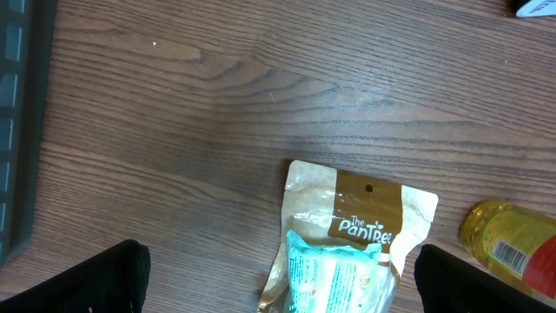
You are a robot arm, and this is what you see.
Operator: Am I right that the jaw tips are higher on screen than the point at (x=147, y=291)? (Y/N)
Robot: Y
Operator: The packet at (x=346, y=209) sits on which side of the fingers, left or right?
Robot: right
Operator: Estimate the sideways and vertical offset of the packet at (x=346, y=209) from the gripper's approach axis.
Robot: right by 0.059 meters and down by 0.075 meters
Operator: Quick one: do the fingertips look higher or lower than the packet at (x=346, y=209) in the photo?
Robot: lower
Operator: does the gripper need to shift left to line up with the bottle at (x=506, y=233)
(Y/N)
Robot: N
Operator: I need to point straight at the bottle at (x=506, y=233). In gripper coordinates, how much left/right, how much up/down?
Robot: right by 0.190 meters and down by 0.087 meters
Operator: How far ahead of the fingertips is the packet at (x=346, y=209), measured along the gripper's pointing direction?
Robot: 0.128 meters
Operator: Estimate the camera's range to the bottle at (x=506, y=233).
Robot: 0.232 meters
